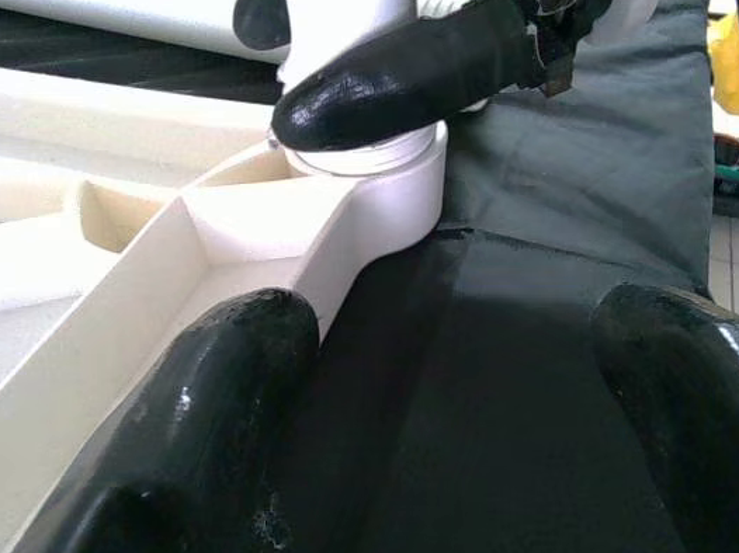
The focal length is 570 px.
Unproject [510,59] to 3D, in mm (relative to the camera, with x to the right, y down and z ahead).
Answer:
(38, -58, 149)

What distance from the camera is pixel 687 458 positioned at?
6.9cm

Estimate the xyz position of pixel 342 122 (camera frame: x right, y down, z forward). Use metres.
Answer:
(-0.007, -0.041, 0.152)

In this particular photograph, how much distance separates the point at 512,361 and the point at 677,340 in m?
0.112

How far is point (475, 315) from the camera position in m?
0.200

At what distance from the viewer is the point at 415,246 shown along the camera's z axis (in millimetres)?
229

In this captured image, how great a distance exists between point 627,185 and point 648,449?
0.602 feet

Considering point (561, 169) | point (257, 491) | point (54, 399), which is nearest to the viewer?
point (257, 491)

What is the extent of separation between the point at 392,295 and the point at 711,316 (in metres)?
0.144

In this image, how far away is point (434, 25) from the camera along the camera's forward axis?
145mm

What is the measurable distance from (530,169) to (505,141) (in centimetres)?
2.5

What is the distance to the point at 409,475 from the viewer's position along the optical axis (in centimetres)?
16.1

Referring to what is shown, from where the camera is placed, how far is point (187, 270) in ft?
0.656

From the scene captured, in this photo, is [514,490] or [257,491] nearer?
[257,491]

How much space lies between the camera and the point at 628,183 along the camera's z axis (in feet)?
0.779

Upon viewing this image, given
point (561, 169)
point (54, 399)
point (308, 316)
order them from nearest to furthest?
point (308, 316) → point (54, 399) → point (561, 169)

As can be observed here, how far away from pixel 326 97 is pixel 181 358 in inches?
3.78

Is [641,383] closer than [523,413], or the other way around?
[641,383]

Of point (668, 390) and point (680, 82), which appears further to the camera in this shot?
point (680, 82)

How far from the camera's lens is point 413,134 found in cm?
19.1

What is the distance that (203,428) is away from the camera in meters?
0.064

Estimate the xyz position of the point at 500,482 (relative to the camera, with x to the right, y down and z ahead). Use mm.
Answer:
(37, 58, 156)
